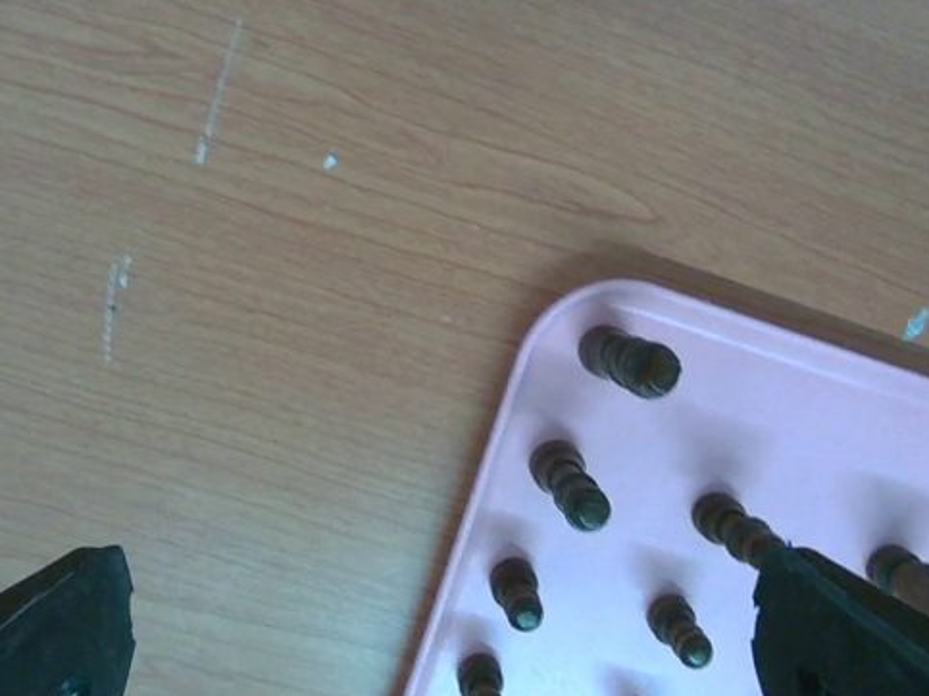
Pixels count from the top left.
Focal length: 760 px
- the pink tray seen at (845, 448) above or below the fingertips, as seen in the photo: above
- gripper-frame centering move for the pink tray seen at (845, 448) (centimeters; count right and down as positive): (14, 8)
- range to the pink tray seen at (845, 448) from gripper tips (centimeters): 21
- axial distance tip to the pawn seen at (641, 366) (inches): 4
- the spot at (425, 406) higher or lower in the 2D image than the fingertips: higher
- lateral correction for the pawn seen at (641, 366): right
